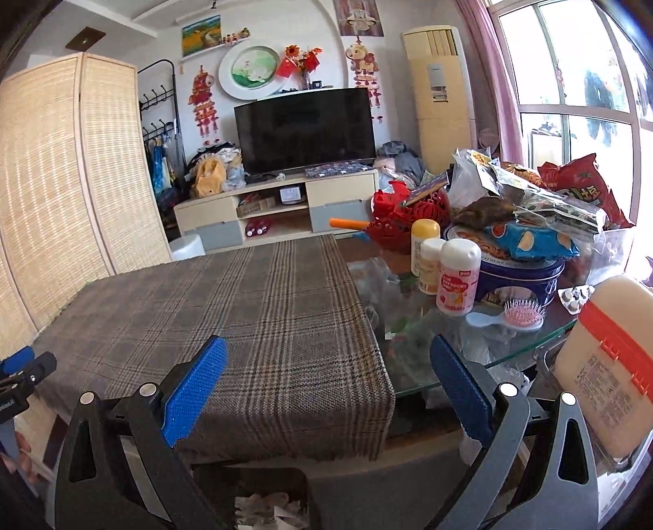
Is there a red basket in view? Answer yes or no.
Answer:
Yes.
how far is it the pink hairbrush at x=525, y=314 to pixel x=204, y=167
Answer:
192.3 cm.
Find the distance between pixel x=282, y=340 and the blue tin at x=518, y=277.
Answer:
35.6 cm.
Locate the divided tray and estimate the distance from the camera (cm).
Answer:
Not in view.
